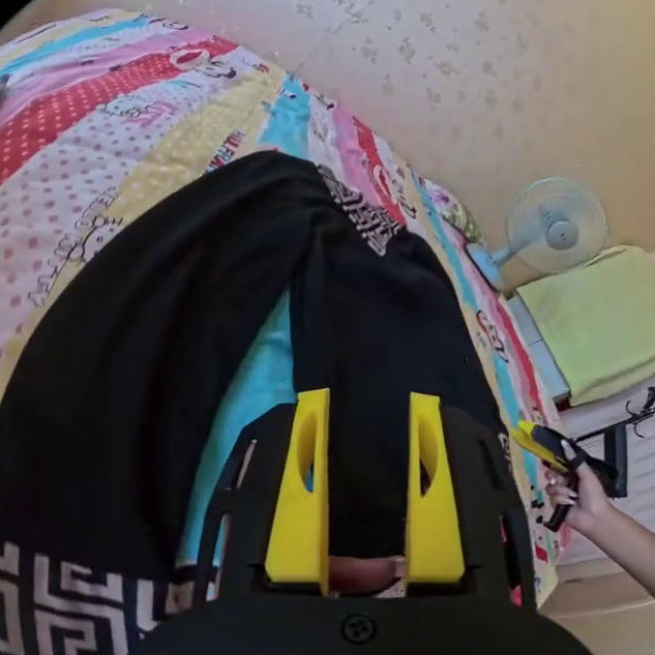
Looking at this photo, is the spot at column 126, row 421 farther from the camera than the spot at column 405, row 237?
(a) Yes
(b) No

(b)

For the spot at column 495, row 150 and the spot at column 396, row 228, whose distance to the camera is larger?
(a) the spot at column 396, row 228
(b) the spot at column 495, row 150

(b)

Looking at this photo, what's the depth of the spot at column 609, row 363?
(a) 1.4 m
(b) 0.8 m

(a)

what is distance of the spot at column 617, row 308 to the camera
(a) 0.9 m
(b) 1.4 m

(b)

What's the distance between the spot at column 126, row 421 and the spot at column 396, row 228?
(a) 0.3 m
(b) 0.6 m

(b)

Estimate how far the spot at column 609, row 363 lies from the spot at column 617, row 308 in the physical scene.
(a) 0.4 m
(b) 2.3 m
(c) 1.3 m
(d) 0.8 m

(a)

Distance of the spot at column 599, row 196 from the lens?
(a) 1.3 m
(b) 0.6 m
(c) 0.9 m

(a)

